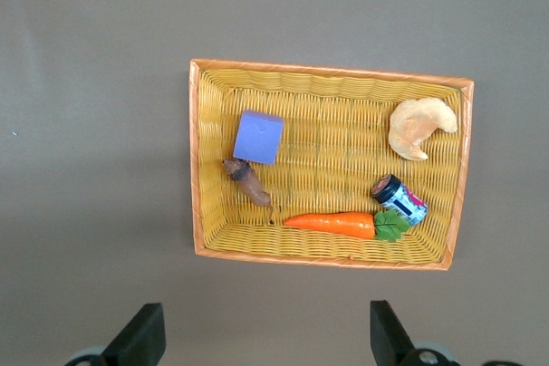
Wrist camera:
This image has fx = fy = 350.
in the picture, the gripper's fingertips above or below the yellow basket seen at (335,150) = below
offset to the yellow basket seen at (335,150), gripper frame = right: 83 millimeters, up: 58 millimeters, forward: 400 millimeters
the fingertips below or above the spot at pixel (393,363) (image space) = above
